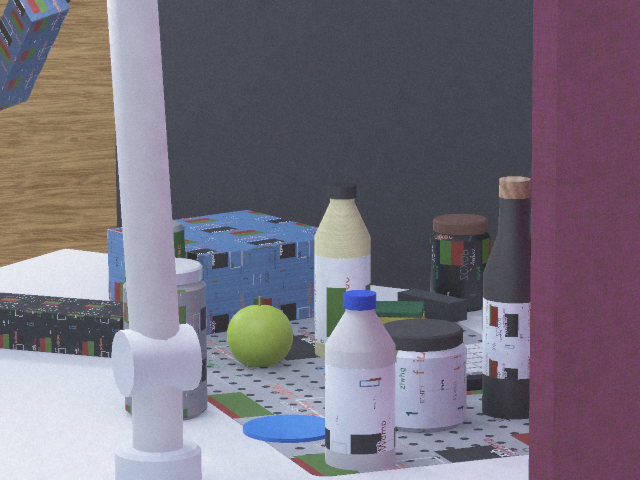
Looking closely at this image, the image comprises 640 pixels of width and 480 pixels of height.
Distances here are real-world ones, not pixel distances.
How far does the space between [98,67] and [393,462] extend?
2694 mm

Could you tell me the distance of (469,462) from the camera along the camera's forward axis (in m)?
2.669

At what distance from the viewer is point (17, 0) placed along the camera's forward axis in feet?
9.313

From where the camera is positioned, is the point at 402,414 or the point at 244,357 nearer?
the point at 402,414

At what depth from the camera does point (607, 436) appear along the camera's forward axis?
2.270 metres

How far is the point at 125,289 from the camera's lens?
9.214 ft

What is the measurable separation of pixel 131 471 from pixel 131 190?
0.248 meters

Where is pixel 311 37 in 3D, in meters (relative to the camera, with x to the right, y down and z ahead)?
(-0.010, -0.249, 3.574)

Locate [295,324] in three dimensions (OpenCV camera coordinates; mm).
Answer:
(-27, 94, 3230)

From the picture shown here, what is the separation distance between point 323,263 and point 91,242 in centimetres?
230.9

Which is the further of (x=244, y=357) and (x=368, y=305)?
(x=244, y=357)

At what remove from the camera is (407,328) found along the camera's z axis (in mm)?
2786

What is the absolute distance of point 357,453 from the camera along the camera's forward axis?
8.660 feet

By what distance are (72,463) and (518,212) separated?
493mm

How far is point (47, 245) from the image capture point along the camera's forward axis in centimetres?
530.7

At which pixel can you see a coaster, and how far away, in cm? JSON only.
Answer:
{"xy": [286, 428], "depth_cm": 277.4}

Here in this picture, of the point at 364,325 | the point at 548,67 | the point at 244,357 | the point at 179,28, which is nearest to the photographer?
the point at 548,67

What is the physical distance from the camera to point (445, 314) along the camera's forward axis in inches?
127.30
